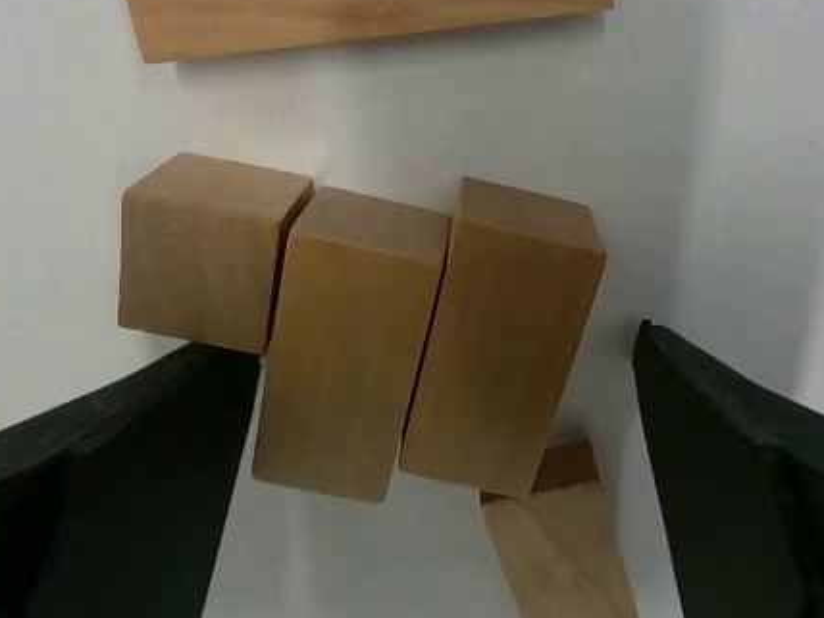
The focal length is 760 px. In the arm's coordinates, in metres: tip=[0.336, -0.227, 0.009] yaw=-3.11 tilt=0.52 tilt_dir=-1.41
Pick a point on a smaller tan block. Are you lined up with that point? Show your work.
Smaller tan block: pixel (565, 576)
Where the gripper would land: (442, 343)
Gap right in the picture: about 0.025 m
Gap up in the picture: about -0.051 m
Picture right, in the arm's axes = (cos(yaw), sin(yaw)) = (cos(-3.11), sin(-3.11)) = (-1.000, -0.032)
Picture up, in the arm's axes = (-sin(yaw), cos(yaw)) = (0.032, -1.000)
Move = gap right * picture right + gap up * picture up = 0.025 * (-1.000, -0.032) + (-0.051) * (0.032, -1.000) = (-0.027, 0.050) m
Goal = tip + move = (0.336, -0.227) + (-0.027, 0.050) = (0.309, -0.177) m
Distance to move = sqrt((-0.027)^2 + 0.050^2) = 0.057 m
Lined up (within 0.02 m)? 0.057 >= 0.02, so no
